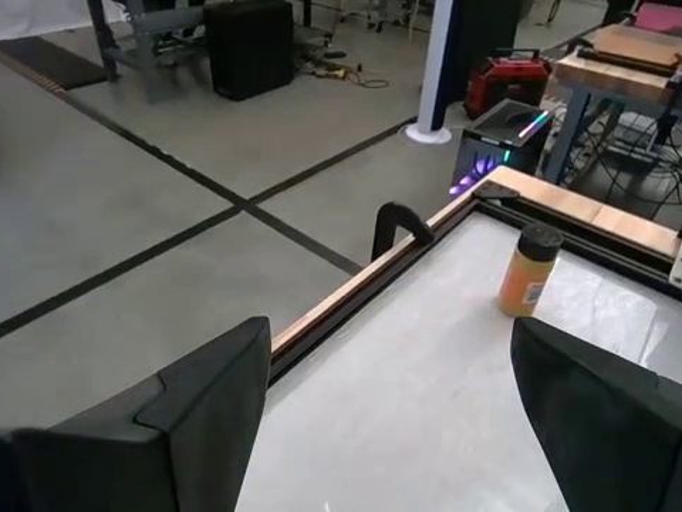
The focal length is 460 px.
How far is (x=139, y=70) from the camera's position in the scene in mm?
3442

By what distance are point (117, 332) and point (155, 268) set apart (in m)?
0.363

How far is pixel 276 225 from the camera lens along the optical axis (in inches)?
87.72

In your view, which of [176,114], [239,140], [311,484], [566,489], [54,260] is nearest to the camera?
[566,489]

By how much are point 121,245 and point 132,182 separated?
56.0 centimetres

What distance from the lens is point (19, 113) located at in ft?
10.123

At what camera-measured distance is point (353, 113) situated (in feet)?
11.035

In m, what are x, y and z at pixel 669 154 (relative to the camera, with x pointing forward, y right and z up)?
(2.386, 1.754, 0.542)

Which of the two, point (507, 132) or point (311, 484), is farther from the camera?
point (507, 132)

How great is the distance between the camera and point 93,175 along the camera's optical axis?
2510 millimetres

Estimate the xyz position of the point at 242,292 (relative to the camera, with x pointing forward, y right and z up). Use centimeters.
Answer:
(184.1, -39.1, -14.4)

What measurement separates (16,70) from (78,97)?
33.40 inches

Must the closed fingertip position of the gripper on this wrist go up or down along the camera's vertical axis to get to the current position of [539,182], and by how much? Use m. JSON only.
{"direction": "up", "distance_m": 0.153}

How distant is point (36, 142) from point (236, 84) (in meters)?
1.356

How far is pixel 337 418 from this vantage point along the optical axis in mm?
445

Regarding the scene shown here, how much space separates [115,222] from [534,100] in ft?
9.217

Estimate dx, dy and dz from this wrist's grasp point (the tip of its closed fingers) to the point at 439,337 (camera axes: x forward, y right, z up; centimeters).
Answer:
(42.2, 10.2, -7.5)

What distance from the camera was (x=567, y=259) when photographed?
656 millimetres

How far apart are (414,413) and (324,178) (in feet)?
7.325

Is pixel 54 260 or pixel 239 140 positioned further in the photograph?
pixel 239 140

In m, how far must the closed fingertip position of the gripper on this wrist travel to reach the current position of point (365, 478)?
0.339

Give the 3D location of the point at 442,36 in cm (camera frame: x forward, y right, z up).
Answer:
(274.8, 61.2, 131.9)

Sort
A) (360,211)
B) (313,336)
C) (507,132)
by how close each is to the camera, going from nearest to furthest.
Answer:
(313,336) → (507,132) → (360,211)

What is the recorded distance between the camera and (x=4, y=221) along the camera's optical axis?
7.057 feet

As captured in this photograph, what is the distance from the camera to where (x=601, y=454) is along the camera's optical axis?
73 mm

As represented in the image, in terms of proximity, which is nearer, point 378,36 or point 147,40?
point 147,40

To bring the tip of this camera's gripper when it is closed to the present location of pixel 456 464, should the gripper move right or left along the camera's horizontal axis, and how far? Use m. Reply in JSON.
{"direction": "right", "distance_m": 0.092}
